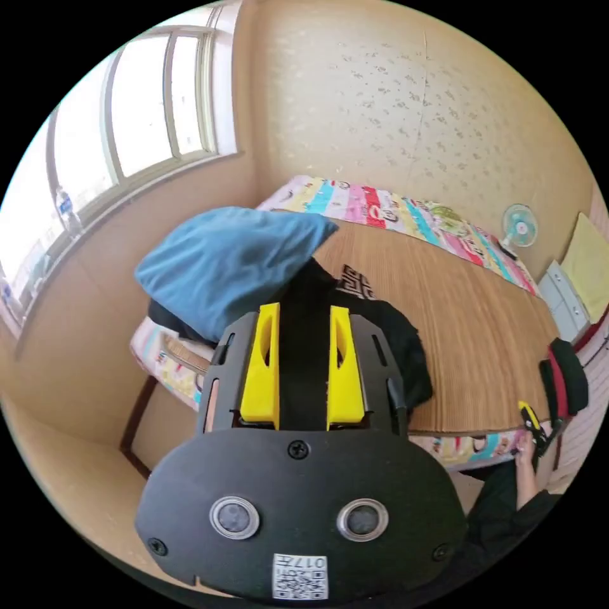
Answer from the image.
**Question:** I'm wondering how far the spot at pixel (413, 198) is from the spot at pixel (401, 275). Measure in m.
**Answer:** 1.223 m

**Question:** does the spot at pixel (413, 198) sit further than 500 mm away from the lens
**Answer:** yep

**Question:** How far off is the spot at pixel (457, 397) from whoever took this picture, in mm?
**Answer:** 356 mm

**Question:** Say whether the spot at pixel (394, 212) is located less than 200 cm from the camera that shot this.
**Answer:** yep

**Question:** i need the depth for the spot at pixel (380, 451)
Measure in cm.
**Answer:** 4.4 cm

